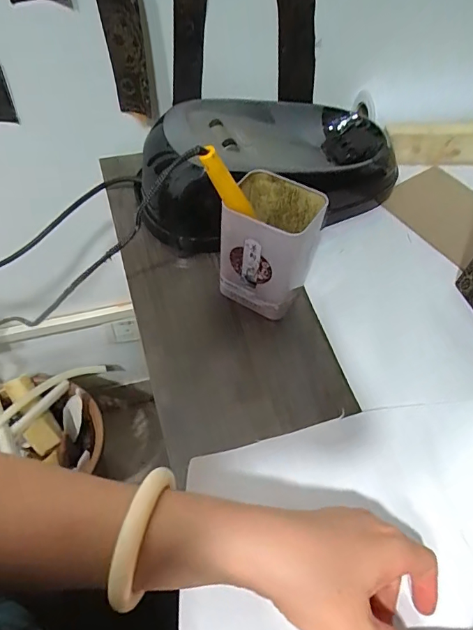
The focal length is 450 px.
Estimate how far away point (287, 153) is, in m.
0.438
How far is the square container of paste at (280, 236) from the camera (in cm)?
40.6
